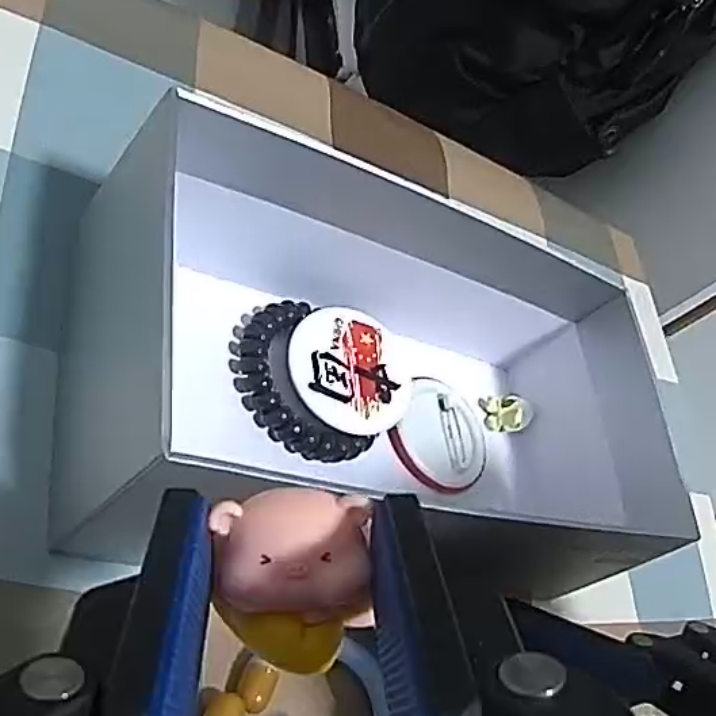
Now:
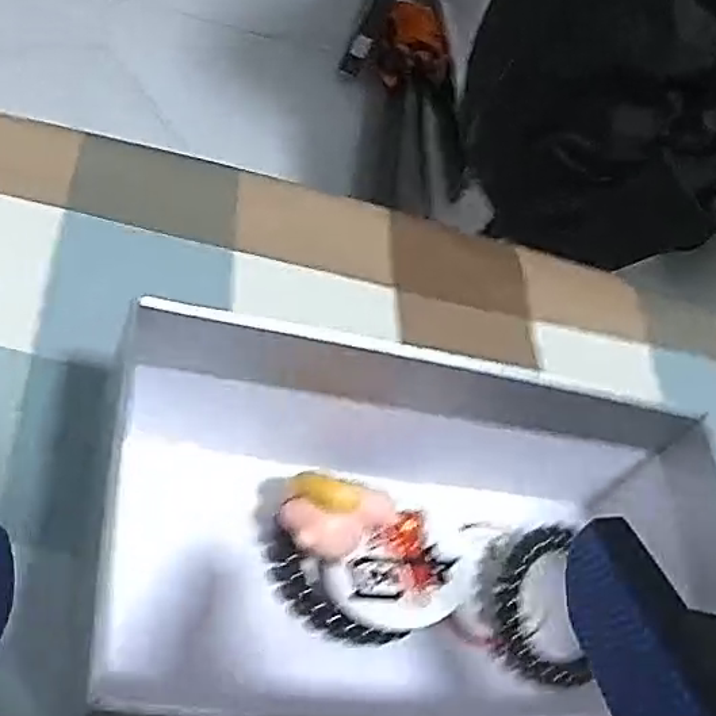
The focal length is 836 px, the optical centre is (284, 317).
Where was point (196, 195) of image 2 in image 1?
[162, 32]
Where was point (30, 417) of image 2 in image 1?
[9, 213]
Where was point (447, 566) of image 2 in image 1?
[392, 387]
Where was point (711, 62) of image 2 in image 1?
[619, 4]
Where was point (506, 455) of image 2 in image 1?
[449, 302]
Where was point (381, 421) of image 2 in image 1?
[352, 250]
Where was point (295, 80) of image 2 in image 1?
out of view
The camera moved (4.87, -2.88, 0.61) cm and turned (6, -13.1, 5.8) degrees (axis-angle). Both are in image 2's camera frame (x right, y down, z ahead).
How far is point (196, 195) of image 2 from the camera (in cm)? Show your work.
Same point in image 1: (162, 32)
Lens distortion: too large to triangulate
Estimated depth ~ 31.3 cm
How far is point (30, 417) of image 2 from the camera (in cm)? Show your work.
Same point in image 1: (9, 213)
Lens distortion: too large to triangulate
Estimated depth ~ 23.2 cm
